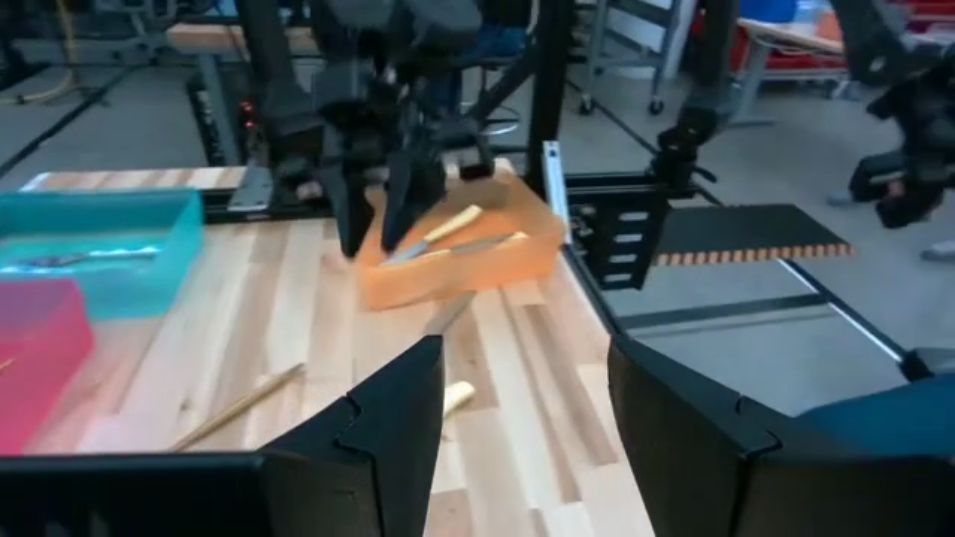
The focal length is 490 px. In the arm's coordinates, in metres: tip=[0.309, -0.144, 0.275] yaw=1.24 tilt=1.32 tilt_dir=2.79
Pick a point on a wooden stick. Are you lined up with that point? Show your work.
Wooden stick: at (214, 424)
Going straight down, the gripper lands: below the picture
Error right in the picture ≈ -0.221 m
Error up in the picture ≈ 0.187 m
Picture right, in the arm's axes = (cos(yaw), sin(yaw)) = (cos(1.24), sin(1.24)) = (0.325, 0.946)
Picture up, in the arm's axes = (-sin(yaw), cos(yaw)) = (-0.946, 0.325)
Move = error right × picture right + error up × picture up = -0.221 × (0.325, 0.946) + 0.187 × (-0.946, 0.325) = (-0.249, -0.148) m
Target = tip + move = (0.309, -0.144) + (-0.249, -0.148) = (0.060, -0.292) m
Distance to move = √((-0.249)² + (-0.148)²) = 0.290 m
Lined up (within 0.02 m)? 0.290 ≥ 0.02, so no
